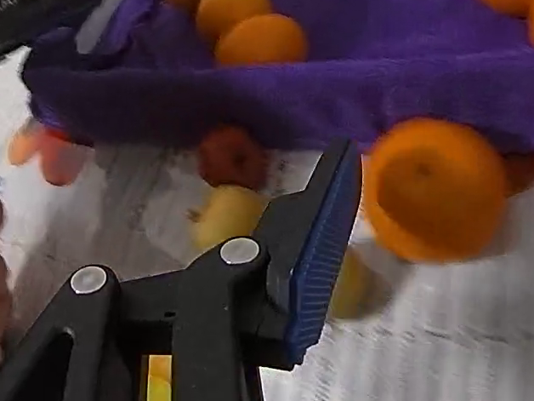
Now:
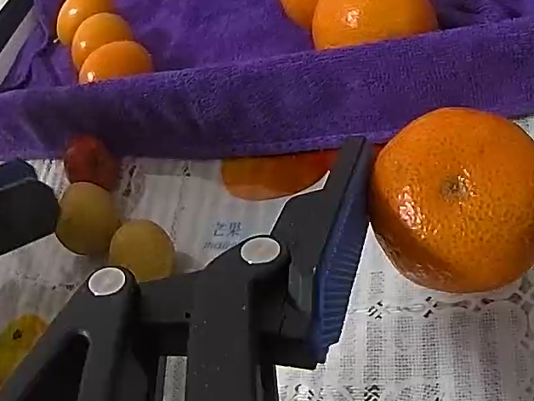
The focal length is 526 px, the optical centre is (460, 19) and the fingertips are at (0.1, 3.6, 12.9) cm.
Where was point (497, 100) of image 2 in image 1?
out of view
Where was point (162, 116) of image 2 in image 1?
[338, 108]
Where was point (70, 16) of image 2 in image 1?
out of view
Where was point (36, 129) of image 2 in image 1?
[154, 114]
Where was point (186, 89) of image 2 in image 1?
[382, 83]
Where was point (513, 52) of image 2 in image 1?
out of view
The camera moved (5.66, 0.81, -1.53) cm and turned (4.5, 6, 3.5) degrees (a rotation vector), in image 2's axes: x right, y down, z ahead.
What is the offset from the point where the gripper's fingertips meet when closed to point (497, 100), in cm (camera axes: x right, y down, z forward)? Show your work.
In image 1: out of view, so can't triangulate
Estimated depth ≈ 16.3 cm
Right of the camera = (x − centre x) × depth ÷ focal length = (497 − 460) × 16.3 ÷ 526 = 1.1 cm
Down from the camera = (y − centre y) × depth ÷ focal length = (100 − 19) × 16.3 ÷ 526 = 2.5 cm
Offset = (right, down, depth) − fingertips = (1.1, 2.5, 16.3) − (0.1, 3.6, 12.9) = (1.0, -1.1, 3.4) cm
Between the fingers? no
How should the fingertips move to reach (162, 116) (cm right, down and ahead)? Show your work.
In image 1: (338, 108)
Lens distortion: too large to triangulate
Estimated depth ≈ 16.5 cm
Right of the camera ≈ -10.7 cm
Down from the camera ≈ 3.5 cm
Offset = (right, down, depth) − fingertips = (-10.7, 3.5, 16.5) − (0.1, 3.6, 12.9) = (-10.8, -0.1, 3.6) cm
Between the fingers? no
